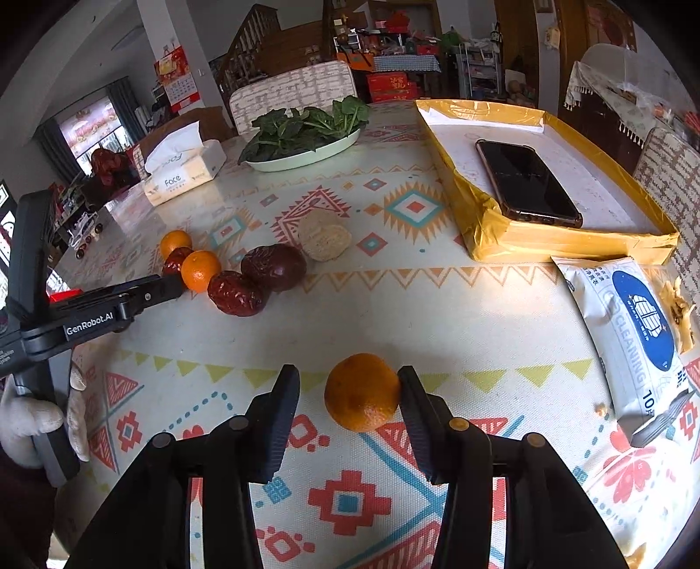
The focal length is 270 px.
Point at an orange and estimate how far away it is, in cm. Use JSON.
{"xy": [363, 390], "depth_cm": 10.1}
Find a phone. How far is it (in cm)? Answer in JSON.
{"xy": [528, 192], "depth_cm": 17.8}
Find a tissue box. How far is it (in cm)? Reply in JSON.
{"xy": [188, 168], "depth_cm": 33.6}
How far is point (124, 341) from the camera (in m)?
0.191
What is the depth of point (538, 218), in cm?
16.1
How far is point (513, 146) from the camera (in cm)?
23.4
